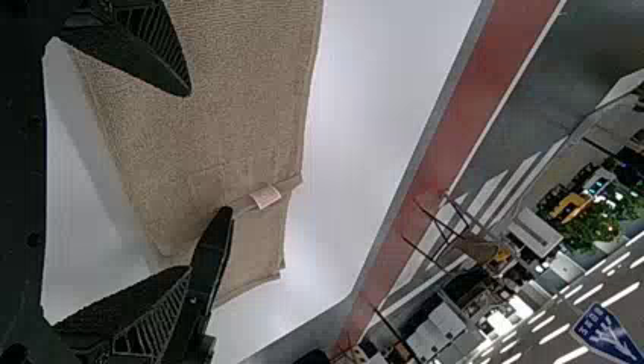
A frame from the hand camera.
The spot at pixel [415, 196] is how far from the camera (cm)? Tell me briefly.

The spot at pixel [415, 196] sits about 311.0 centimetres away.

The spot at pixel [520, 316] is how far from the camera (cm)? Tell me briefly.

The spot at pixel [520, 316] sits about 842.1 centimetres away.

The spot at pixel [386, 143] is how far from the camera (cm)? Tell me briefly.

The spot at pixel [386, 143] sits about 49.6 centimetres away.

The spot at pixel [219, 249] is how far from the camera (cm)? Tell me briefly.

The spot at pixel [219, 249] sits about 32.3 centimetres away.

